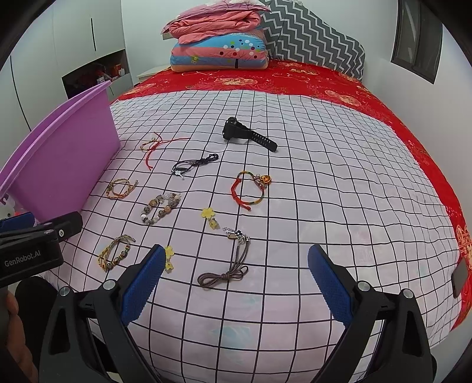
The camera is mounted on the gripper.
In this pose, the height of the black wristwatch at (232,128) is 4 centimeters.
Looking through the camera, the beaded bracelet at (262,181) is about 32 centimeters away.
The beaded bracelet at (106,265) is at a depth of 22 centimeters.
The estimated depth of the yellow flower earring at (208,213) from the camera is 28 centimeters.
